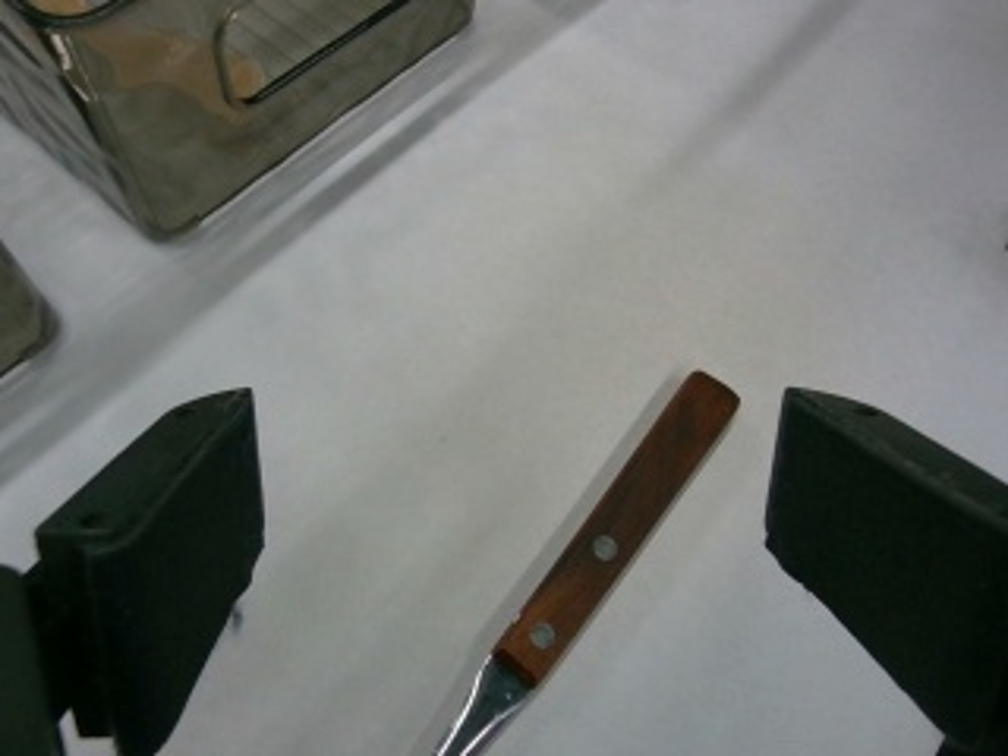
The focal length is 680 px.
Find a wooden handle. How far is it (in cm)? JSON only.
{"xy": [669, 455], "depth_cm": 18.5}
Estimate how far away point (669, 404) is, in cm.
19.3
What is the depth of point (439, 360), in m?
0.199
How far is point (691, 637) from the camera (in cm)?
17.4
